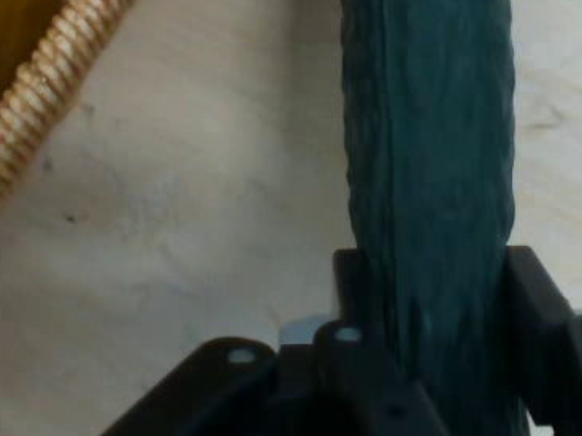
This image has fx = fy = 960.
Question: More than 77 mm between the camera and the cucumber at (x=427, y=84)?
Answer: Yes

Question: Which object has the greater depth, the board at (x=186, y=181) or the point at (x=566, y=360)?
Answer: The board at (x=186, y=181)

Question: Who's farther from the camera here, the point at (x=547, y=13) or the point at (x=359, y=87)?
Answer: The point at (x=547, y=13)

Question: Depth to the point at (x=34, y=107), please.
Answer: About 189 mm

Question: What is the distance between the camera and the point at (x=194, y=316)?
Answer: About 255 mm

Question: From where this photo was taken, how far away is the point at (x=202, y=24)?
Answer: About 268 mm

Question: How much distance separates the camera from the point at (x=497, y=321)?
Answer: About 182 mm

